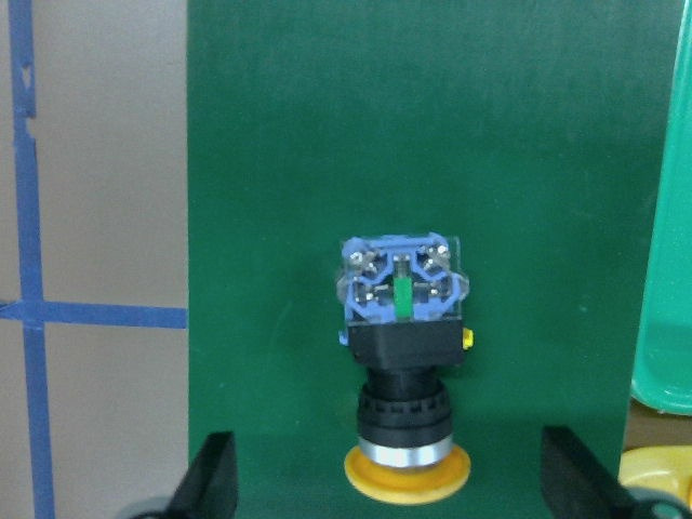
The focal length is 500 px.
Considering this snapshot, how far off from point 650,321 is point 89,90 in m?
0.275

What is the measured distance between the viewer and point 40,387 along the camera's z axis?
240 millimetres

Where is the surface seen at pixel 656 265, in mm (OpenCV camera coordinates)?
(142, 3, 231)

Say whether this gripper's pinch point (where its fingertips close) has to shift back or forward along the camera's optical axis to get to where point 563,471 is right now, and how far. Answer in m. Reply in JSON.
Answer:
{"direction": "back", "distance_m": 0.031}

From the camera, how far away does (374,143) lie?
0.514ft

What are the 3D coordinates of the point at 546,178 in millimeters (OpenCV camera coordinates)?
(63, -25, 159)

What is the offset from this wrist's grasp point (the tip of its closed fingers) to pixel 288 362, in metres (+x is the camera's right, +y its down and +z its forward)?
(-0.032, -0.024, 0.006)

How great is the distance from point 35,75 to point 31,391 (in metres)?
0.147

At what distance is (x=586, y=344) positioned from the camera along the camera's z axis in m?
0.167

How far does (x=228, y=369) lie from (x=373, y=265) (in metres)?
0.061

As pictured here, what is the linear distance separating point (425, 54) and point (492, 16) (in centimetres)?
2.3

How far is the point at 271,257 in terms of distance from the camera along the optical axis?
16.1 centimetres

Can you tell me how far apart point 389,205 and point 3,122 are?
0.182 m

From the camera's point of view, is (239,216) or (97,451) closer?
(239,216)

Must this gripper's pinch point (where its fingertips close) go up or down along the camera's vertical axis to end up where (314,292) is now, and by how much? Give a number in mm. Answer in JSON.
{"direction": "up", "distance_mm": 47}

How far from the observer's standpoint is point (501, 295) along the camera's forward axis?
16.4 cm

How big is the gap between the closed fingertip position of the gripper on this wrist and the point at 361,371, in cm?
2.3

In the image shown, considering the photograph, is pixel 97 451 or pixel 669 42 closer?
pixel 669 42

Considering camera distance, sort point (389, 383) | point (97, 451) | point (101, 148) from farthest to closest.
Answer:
1. point (97, 451)
2. point (101, 148)
3. point (389, 383)

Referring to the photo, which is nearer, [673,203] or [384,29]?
[384,29]

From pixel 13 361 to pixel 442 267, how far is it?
0.698 ft

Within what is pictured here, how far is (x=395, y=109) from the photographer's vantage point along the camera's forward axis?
155mm

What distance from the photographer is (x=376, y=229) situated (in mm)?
161

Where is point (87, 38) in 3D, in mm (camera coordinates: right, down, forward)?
(-113, -95, 216)

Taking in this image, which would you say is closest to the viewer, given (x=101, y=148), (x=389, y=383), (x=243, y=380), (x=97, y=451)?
(x=389, y=383)

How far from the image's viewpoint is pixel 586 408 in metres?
0.170

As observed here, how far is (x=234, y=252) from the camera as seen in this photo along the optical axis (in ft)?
0.524
